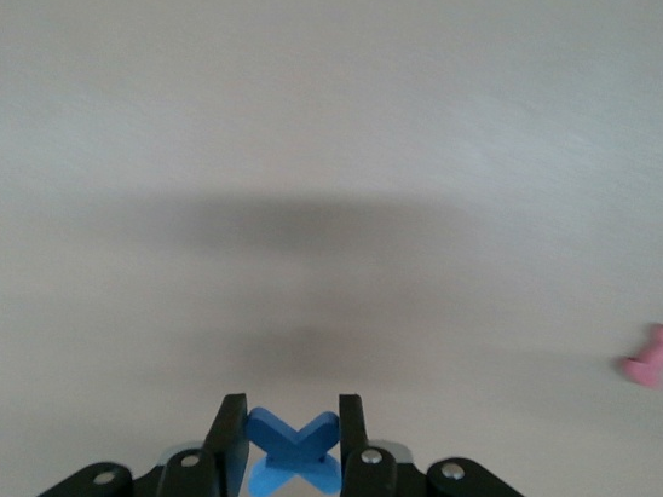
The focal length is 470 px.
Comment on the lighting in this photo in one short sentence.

The lighting is dim and soft, with blurry shadows across the pale surface.

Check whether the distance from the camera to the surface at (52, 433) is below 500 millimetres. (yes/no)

Yes

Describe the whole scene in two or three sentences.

A black gripper at the bottom of the view holds a blue X-shaped piece between its two fingers. Below it is a plain, pale grey surface with soft shadows. A pink object is partly visible at the right edge.

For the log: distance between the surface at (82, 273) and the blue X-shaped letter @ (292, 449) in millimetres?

Roughly 205 millimetres

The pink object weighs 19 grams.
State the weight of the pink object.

The pink object weighs 19 grams.

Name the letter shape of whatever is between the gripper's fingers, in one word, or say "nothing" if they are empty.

X

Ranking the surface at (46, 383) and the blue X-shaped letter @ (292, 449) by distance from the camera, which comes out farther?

The surface at (46, 383)

